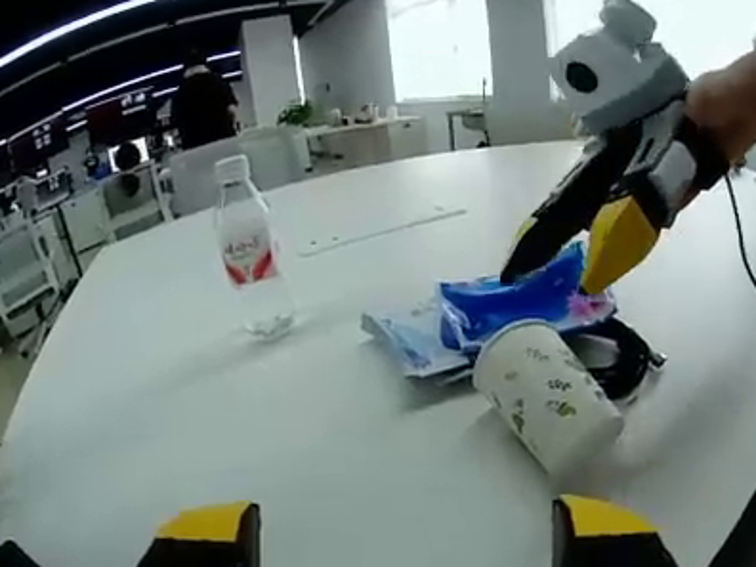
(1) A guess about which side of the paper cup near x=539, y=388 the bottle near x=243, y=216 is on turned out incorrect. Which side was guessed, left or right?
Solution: right
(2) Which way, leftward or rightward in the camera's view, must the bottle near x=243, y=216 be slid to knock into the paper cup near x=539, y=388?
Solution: rightward
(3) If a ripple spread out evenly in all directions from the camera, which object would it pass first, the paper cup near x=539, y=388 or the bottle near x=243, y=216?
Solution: the paper cup
